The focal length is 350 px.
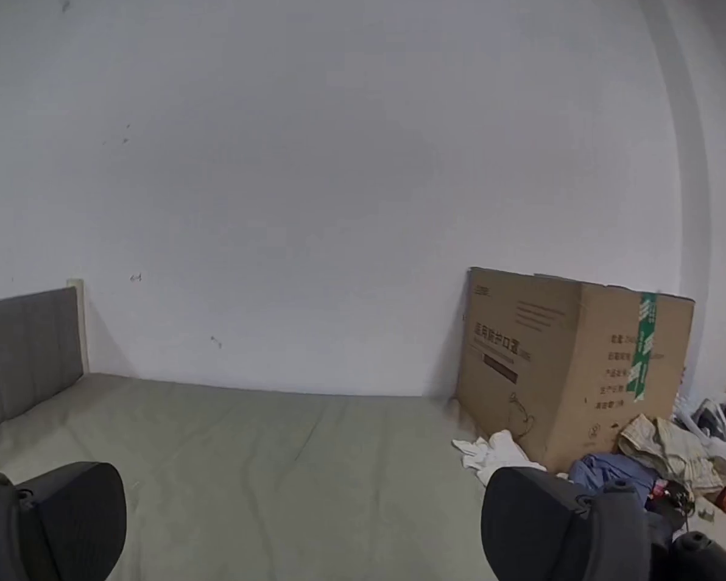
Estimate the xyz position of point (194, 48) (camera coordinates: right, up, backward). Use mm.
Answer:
(-619, 980, -1042)

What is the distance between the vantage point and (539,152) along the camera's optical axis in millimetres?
1247

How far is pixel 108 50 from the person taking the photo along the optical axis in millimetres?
975

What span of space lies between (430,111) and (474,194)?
1.138ft

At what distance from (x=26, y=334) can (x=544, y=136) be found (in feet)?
6.689

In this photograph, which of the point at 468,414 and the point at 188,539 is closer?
the point at 188,539

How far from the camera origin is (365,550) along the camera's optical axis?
19.29 inches

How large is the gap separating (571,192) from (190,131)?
1534mm

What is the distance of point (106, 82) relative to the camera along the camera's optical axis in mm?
997

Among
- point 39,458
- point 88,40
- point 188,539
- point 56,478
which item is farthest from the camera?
point 88,40

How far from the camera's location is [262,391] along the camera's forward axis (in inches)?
46.02

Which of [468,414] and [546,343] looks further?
[468,414]

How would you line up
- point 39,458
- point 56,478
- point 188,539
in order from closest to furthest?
1. point 56,478
2. point 188,539
3. point 39,458

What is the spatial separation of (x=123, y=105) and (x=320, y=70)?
0.798 metres

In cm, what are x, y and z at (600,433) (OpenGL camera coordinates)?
(62.2, -34.7, -71.0)

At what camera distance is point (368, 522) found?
22.21 inches

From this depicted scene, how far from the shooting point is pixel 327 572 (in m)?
0.428

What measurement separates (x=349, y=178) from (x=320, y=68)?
0.452m

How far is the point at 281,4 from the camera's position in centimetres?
106.6

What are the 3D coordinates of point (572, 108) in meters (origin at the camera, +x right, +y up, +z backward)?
(0.960, 0.799, -1.243)

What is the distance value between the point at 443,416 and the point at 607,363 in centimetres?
56.5

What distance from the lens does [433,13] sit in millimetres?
1137

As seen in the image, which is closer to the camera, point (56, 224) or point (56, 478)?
point (56, 478)
